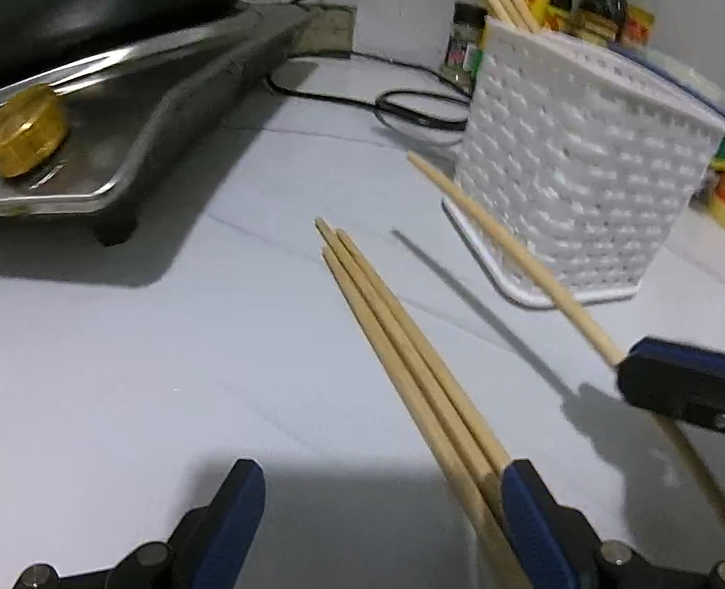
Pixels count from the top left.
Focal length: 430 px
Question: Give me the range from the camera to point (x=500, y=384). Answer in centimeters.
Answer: 16 cm

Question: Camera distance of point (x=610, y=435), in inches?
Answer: 6 in

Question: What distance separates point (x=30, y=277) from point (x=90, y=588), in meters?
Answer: 0.19 m

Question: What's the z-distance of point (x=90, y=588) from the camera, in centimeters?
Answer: 6 cm

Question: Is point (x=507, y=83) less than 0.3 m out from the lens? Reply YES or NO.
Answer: YES

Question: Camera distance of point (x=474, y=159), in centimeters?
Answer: 21 cm

